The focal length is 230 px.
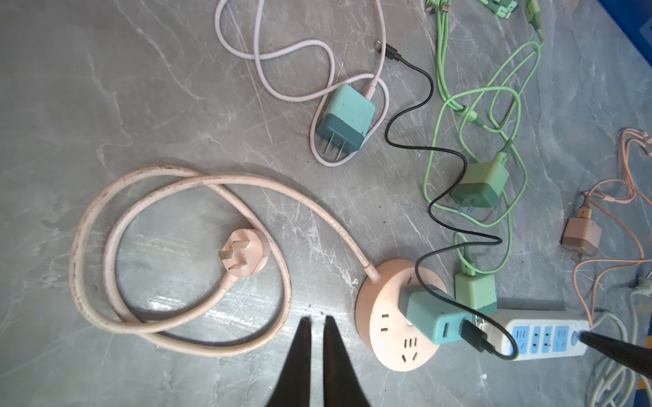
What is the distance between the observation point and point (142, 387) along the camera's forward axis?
18.2 centimetres

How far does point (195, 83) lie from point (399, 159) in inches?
8.22

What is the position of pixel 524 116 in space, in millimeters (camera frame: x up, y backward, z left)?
(110, -323, -291)

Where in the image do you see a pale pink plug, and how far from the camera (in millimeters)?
(581, 236), 341 millimeters

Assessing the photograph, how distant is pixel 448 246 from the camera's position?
0.283 metres

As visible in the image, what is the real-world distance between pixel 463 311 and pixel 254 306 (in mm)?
181

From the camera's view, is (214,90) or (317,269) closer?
(214,90)

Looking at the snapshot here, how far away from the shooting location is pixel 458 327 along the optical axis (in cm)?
18.9

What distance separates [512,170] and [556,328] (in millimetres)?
213

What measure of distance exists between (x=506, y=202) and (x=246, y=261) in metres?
0.331

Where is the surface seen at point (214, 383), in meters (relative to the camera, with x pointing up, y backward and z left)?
(-0.151, -0.200, 0.091)

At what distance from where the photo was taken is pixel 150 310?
0.598 feet

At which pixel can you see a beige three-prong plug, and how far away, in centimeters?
(243, 252), 18.2 centimeters

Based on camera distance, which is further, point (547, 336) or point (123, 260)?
point (547, 336)

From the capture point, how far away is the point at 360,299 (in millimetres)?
236

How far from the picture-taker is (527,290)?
33.8 centimetres

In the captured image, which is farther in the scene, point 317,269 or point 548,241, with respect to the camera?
point 548,241

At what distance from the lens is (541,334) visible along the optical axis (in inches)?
11.94

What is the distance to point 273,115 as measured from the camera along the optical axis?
20.9cm
